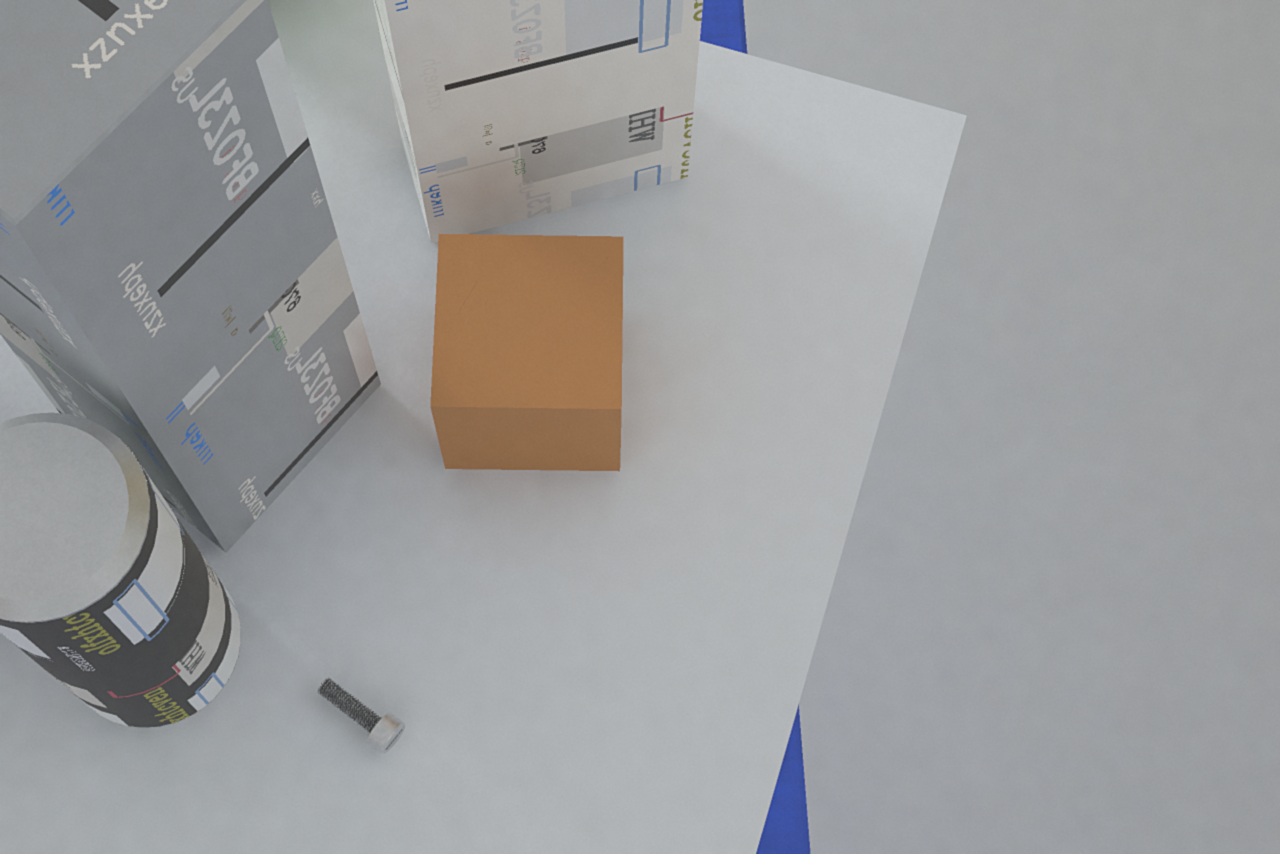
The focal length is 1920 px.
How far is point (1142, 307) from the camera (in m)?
1.448
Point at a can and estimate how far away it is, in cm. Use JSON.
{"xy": [107, 576], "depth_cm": 45.8}
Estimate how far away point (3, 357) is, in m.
0.618
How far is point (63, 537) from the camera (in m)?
0.459
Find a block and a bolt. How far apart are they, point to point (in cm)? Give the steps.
Block: at (528, 352), depth ≈ 56.2 cm
Bolt: at (364, 716), depth ≈ 57.2 cm
Offset across the image ≈ 11.9 cm
Depth offset = 57.2 - 56.2 = 1.0 cm
Distance = √(offset across the image² + depth offset²) = √(11.9² + 1.0²) = 11.9 cm
